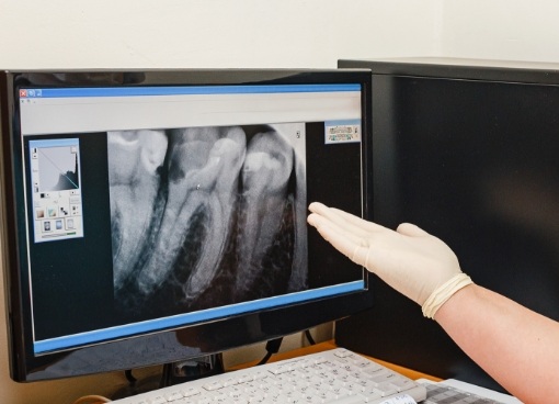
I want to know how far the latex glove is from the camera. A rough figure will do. approximately 1.4 m
